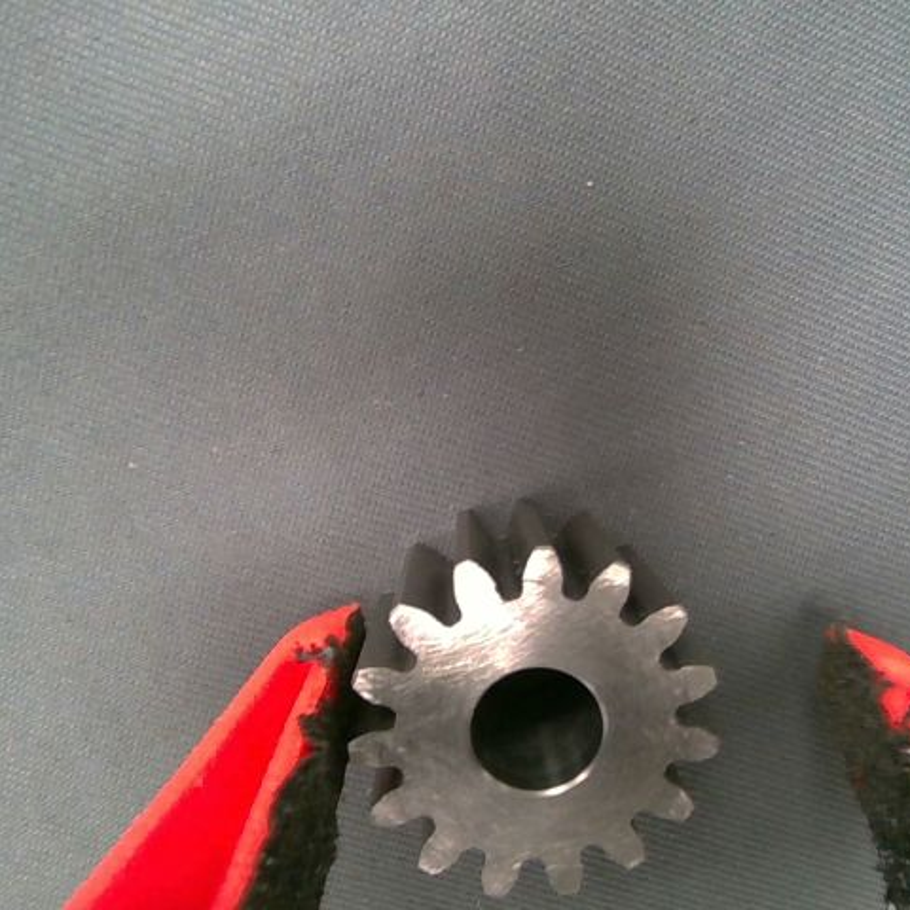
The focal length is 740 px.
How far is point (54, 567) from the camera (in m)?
0.10
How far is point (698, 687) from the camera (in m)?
0.08
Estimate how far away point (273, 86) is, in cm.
9.0
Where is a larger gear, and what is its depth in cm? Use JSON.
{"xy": [535, 738], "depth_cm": 8.6}
